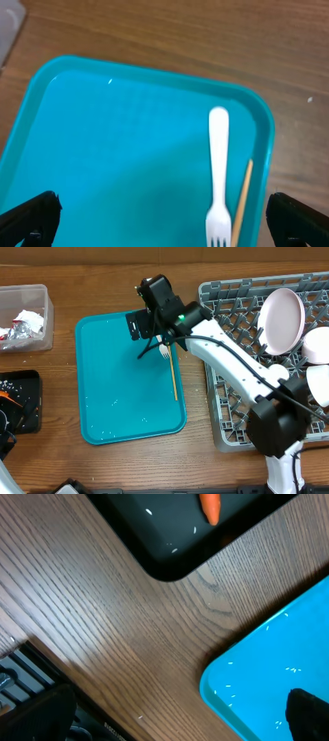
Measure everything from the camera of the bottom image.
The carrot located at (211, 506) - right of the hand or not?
yes
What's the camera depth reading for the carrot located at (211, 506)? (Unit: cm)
19.1 centimeters
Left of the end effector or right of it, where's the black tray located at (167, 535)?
left
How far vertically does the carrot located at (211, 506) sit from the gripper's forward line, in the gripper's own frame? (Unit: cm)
up 7.4 centimeters
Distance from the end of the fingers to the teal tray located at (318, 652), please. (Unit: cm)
27.1 centimeters
